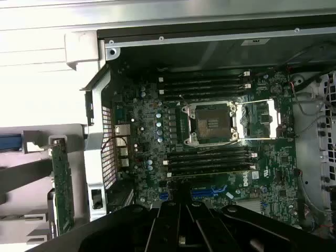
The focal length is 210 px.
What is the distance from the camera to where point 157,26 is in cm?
20.5

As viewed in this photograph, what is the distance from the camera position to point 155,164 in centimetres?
35.4

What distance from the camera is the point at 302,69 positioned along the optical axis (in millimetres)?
372

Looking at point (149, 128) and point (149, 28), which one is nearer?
point (149, 28)

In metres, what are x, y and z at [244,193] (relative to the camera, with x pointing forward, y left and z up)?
(0.358, -0.134, -0.113)

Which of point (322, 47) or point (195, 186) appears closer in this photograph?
point (322, 47)

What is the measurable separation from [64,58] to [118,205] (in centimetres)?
28.3

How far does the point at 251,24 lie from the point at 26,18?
392mm

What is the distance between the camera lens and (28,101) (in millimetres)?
371

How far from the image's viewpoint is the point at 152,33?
205 millimetres

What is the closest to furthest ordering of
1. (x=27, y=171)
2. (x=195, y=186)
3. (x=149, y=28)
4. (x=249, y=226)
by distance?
(x=249, y=226)
(x=149, y=28)
(x=27, y=171)
(x=195, y=186)

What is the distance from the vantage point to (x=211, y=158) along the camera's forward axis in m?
0.354

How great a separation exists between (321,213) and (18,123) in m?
0.563

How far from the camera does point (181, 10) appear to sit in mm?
371

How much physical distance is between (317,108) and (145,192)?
34.3cm

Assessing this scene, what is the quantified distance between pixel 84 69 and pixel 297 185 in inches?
14.99

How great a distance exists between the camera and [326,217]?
358 mm

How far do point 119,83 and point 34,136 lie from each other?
18.9 cm

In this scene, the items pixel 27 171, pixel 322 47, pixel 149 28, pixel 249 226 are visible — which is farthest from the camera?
pixel 27 171

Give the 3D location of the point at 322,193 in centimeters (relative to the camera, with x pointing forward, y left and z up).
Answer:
(37.3, -28.2, -11.9)

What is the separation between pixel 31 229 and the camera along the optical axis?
36.1 cm

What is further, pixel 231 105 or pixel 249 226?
pixel 231 105

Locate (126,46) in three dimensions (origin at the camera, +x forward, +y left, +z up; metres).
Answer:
(0.205, 0.041, 0.082)
